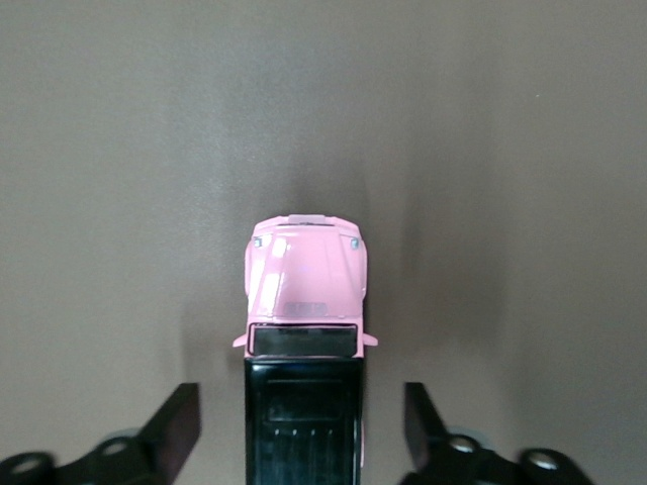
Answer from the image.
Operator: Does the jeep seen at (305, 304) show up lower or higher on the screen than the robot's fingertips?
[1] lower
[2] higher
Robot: [2] higher
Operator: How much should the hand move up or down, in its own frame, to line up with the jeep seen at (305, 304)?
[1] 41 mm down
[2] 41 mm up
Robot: [2] 41 mm up
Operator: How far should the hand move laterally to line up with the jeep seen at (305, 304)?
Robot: 2 mm to the right
